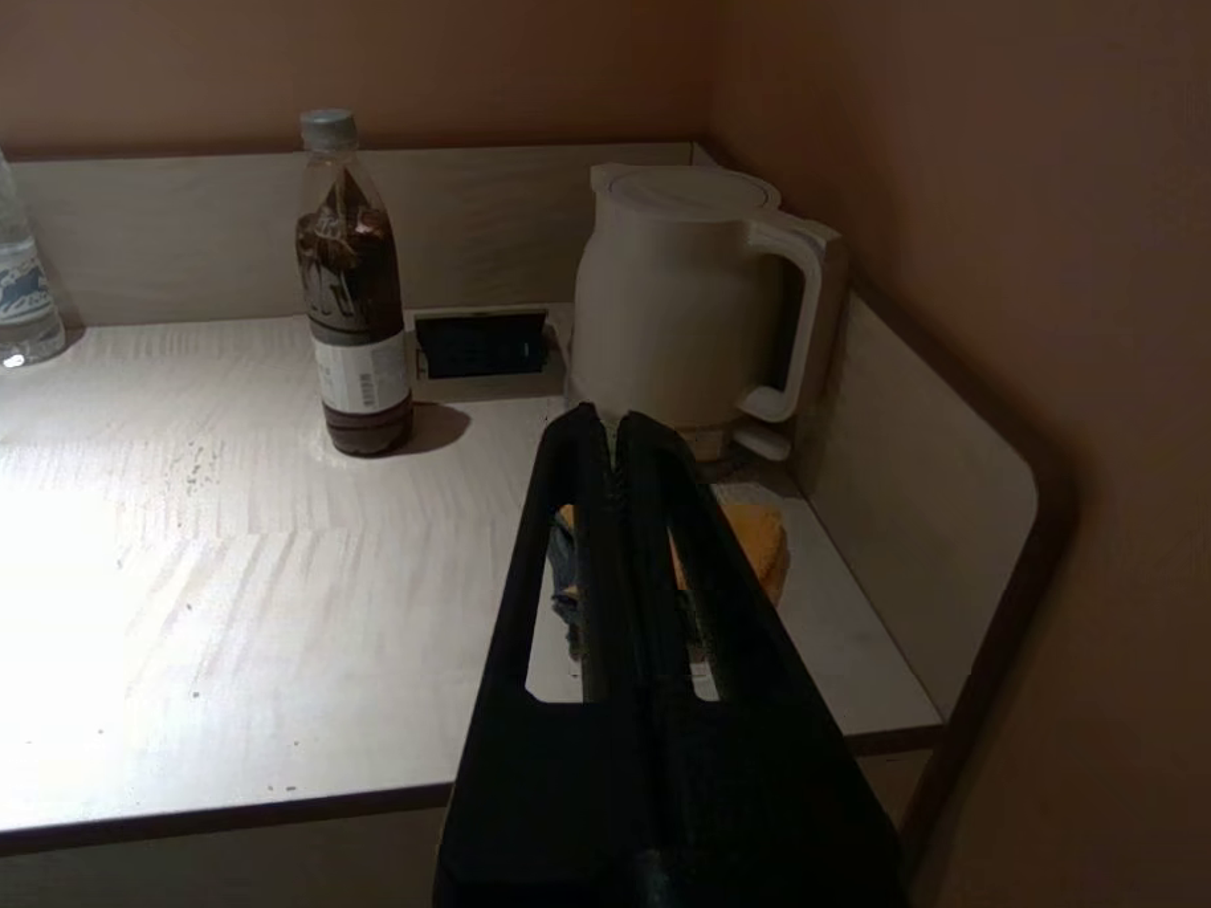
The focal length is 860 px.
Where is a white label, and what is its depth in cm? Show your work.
Location: (362, 371)
Opposite edges: (319, 377), (406, 371)
Size in pixels = √((406 - 319)² + (377 - 371)²) = 87 px
Real size ≈ 6.0 cm
Depth = focal length · real size / size in pixels = 860 · 6.0 / 87 = 59.3 cm
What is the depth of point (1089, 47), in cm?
34.0
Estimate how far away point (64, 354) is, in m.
0.765
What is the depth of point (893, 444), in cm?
47.7
